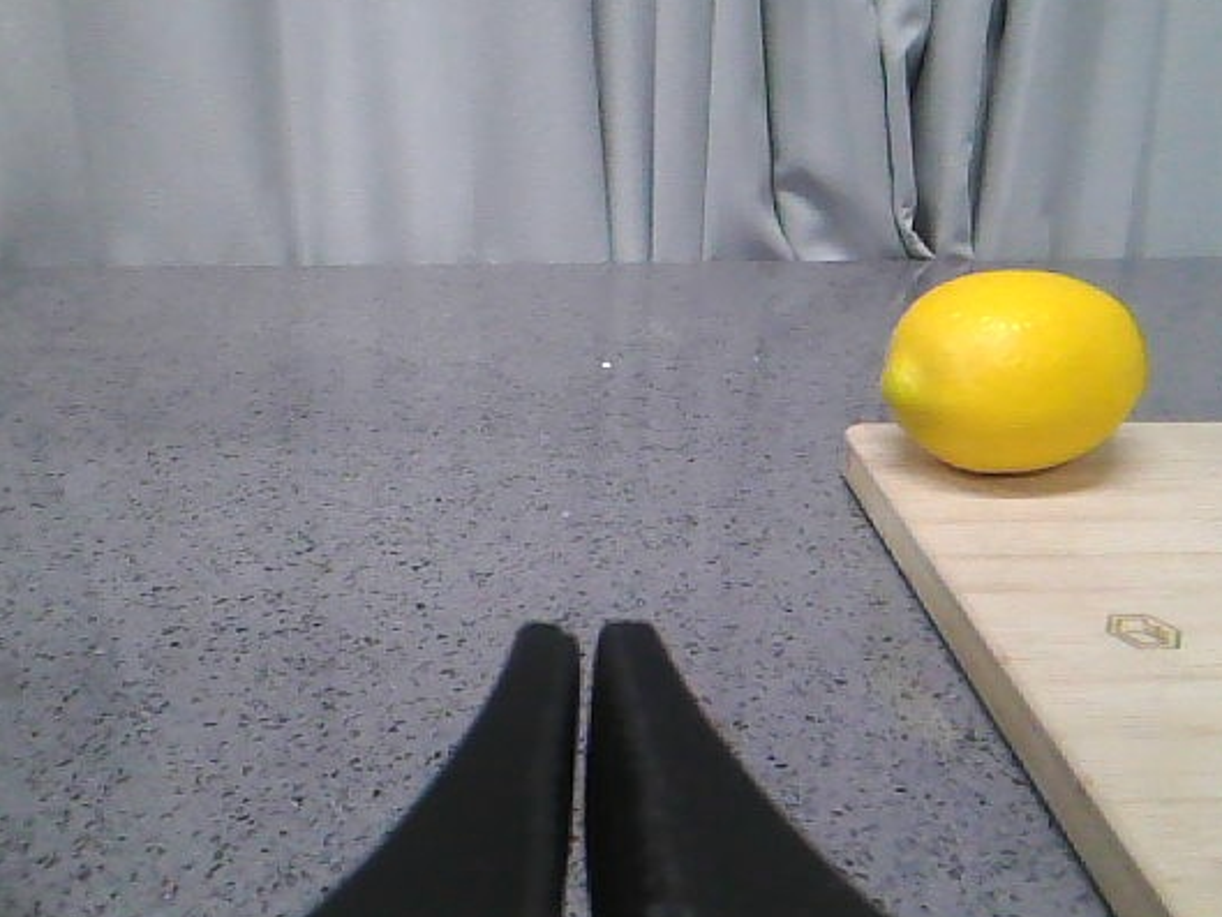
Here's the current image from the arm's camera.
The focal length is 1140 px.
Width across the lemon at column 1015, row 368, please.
8.1 cm

